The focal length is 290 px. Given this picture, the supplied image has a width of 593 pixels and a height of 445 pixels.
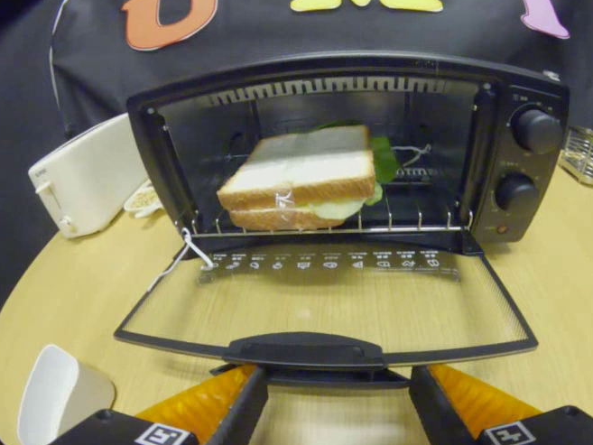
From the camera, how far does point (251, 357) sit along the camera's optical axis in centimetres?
13.3

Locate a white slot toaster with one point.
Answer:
(83, 180)

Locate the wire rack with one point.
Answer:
(331, 233)

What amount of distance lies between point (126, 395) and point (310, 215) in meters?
0.223

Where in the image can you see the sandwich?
(300,176)

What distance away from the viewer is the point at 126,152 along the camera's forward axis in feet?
1.394

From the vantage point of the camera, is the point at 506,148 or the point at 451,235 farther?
the point at 451,235

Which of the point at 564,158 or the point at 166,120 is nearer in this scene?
the point at 166,120

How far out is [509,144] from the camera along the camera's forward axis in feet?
0.534

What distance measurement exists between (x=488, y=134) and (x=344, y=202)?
4.78 inches

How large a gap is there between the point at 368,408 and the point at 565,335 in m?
0.168

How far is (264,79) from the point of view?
0.566 ft

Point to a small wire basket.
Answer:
(588,153)

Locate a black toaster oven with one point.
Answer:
(349, 148)

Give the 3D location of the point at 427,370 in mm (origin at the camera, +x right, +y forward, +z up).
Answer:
(60, 110, -80)

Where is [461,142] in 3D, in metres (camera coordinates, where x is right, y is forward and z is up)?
(0.127, 0.196, 0.078)

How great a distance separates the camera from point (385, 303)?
0.644ft

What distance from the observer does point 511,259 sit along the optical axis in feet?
0.691

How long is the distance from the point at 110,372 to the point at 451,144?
379mm

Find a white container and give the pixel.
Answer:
[60,397]

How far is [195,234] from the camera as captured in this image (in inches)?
10.50

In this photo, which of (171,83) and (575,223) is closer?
(171,83)

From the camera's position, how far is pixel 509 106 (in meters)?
0.144
